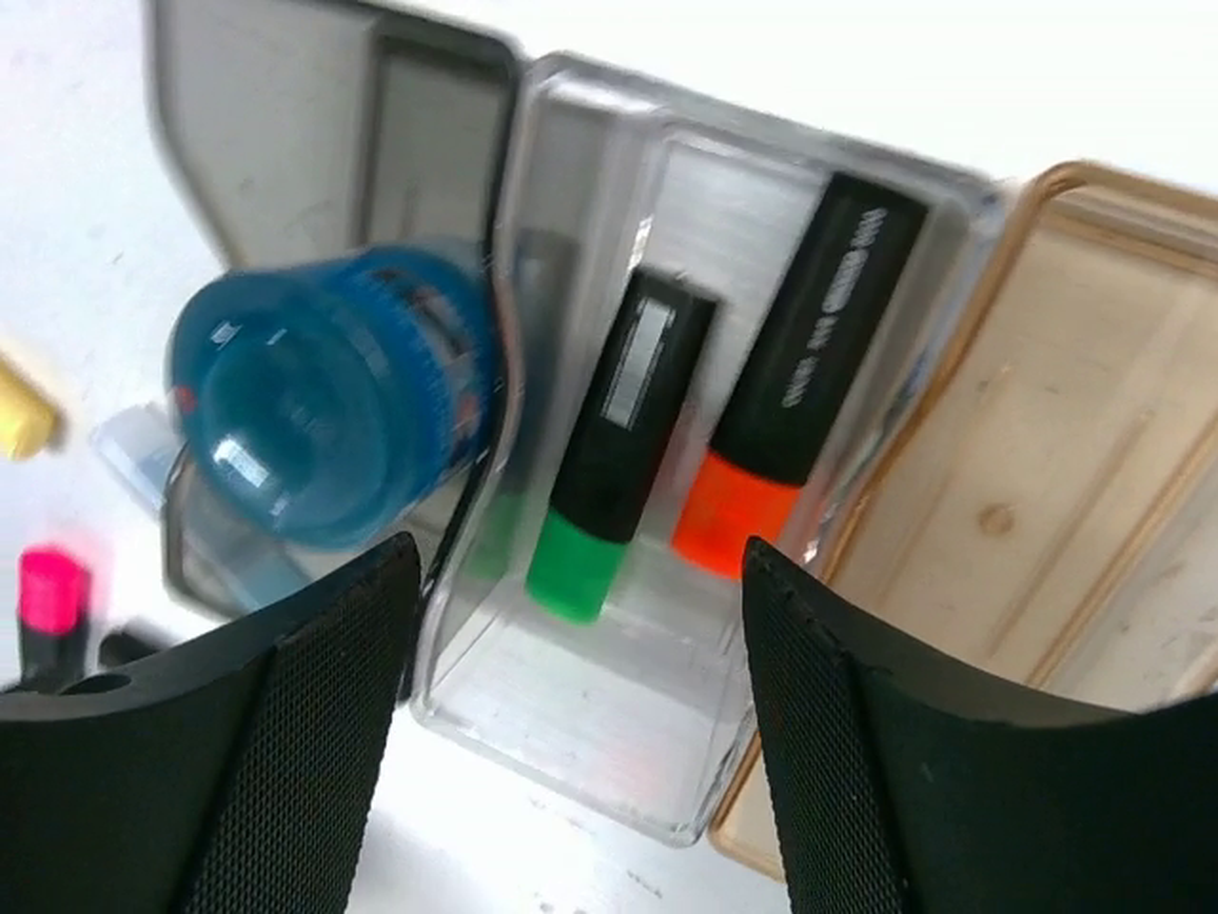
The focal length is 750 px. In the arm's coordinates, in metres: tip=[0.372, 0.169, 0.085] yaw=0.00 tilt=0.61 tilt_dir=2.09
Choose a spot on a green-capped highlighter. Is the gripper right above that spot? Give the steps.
Green-capped highlighter: pixel (609, 476)
Spot straight below the gripper: (651, 463)
Offset right in the image ~ -0.012 m
Offset up in the image ~ -0.005 m
Image right, in the arm's axes = (cos(yaw), sin(yaw)) = (cos(0.00), sin(0.00)) = (1.000, 0.000)
Image up, in the arm's axes = (-sin(yaw), cos(yaw)) = (0.000, 1.000)
Move = offset right * image right + offset up * image up = -0.012 * (1.000, 0.000) + (-0.005) * (0.000, 1.000) = (-0.012, -0.005) m
Goal = tip + move = (0.372, 0.169) + (-0.012, -0.005) = (0.360, 0.164) m
Distance to move = sqrt((-0.012)**2 + (-0.005)**2) = 0.013 m
Lined up (within 0.02 m)? 0.013 < 0.02, so yes
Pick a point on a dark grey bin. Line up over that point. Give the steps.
Dark grey bin: pixel (286, 134)
Spot straight below the gripper: (651, 463)
Offset right in the image ~ -0.117 m
Offset up in the image ~ 0.082 m
Image right, in the arm's axes = (cos(yaw), sin(yaw)) = (cos(0.00), sin(0.00)) = (1.000, 0.000)
Image up, in the arm's axes = (-sin(yaw), cos(yaw)) = (0.000, 1.000)
Move = offset right * image right + offset up * image up = -0.117 * (1.000, 0.000) + 0.082 * (0.000, 1.000) = (-0.117, 0.082) m
Goal = tip + move = (0.372, 0.169) + (-0.117, 0.082) = (0.255, 0.251) m
Distance to move = sqrt((-0.117)**2 + 0.082**2) = 0.143 m
Already lined up (within 0.02 m)? 0.143 >= 0.02, so no
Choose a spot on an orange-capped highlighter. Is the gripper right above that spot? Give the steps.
Orange-capped highlighter: pixel (781, 400)
Spot straight below the gripper: (651, 463)
Offset right in the image ~ 0.032 m
Offset up in the image ~ 0.020 m
Image right, in the arm's axes = (cos(yaw), sin(yaw)) = (cos(0.00), sin(0.00)) = (1.000, 0.000)
Image up, in the arm's axes = (-sin(yaw), cos(yaw)) = (0.000, 1.000)
Move = offset right * image right + offset up * image up = 0.032 * (1.000, 0.000) + 0.020 * (0.000, 1.000) = (0.032, 0.020) m
Goal = tip + move = (0.372, 0.169) + (0.032, 0.020) = (0.404, 0.189) m
Distance to move = sqrt(0.032**2 + 0.020**2) = 0.038 m
Lined up (within 0.02 m)? 0.038 >= 0.02, so no
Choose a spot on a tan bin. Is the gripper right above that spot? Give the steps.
Tan bin: pixel (1028, 438)
Spot straight below the gripper: (651, 463)
Offset right in the image ~ 0.090 m
Offset up in the image ~ 0.011 m
Image right, in the arm's axes = (cos(yaw), sin(yaw)) = (cos(0.00), sin(0.00)) = (1.000, 0.000)
Image up, in the arm's axes = (-sin(yaw), cos(yaw)) = (0.000, 1.000)
Move = offset right * image right + offset up * image up = 0.090 * (1.000, 0.000) + 0.011 * (0.000, 1.000) = (0.090, 0.011) m
Goal = tip + move = (0.372, 0.169) + (0.090, 0.011) = (0.462, 0.180) m
Distance to move = sqrt(0.090**2 + 0.011**2) = 0.091 m
Lined up (within 0.02 m)? 0.091 >= 0.02, so no
